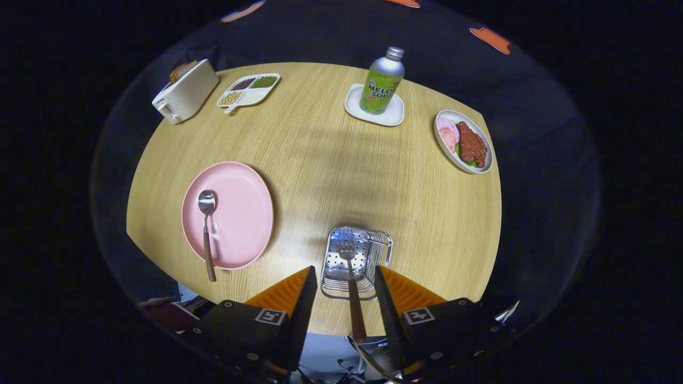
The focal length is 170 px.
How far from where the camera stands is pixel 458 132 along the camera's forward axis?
338mm

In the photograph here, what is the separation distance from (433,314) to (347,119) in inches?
14.64

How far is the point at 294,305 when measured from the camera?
82 mm

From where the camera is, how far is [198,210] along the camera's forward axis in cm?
24.2

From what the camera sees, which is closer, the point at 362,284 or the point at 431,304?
the point at 431,304

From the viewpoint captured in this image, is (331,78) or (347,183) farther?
(331,78)

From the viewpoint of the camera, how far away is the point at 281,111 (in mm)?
314

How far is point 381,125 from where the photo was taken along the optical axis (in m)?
0.33

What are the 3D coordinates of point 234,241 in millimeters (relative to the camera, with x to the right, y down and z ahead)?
(-188, 82, 244)

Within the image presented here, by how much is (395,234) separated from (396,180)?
11.1 centimetres

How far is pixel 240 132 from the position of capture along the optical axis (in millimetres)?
293

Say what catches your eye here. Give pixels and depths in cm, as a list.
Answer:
- table (320, 160): 30.2 cm

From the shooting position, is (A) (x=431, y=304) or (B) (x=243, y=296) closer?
(A) (x=431, y=304)

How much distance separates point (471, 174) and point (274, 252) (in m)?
0.46

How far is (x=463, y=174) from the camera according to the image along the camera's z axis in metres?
0.33

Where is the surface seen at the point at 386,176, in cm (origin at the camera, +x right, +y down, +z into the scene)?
(7.3, -4.8, 30.9)

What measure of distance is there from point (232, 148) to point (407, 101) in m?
0.43

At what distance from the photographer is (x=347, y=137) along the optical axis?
1.041 ft
